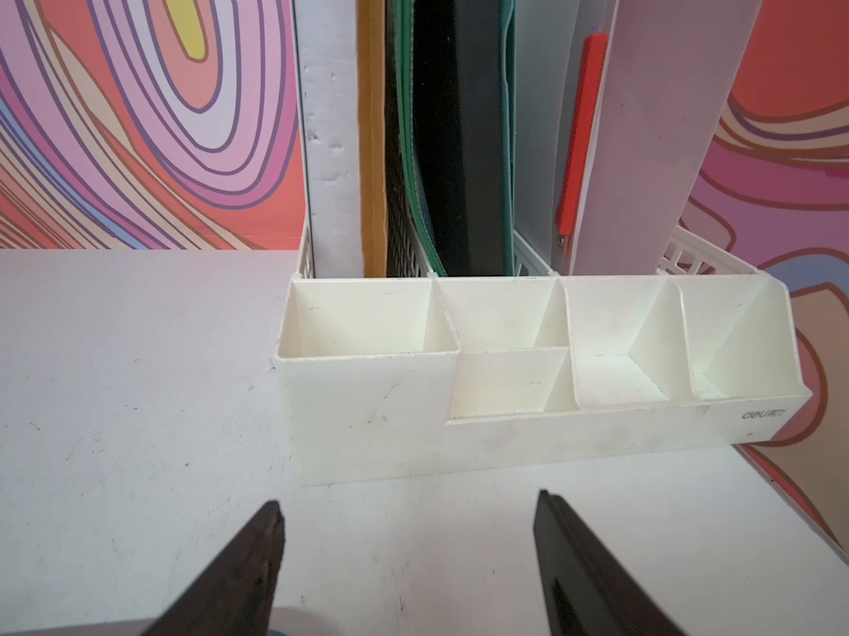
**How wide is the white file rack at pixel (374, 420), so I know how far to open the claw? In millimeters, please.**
~112 millimeters.

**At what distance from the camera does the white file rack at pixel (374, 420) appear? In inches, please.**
~7.4 inches.

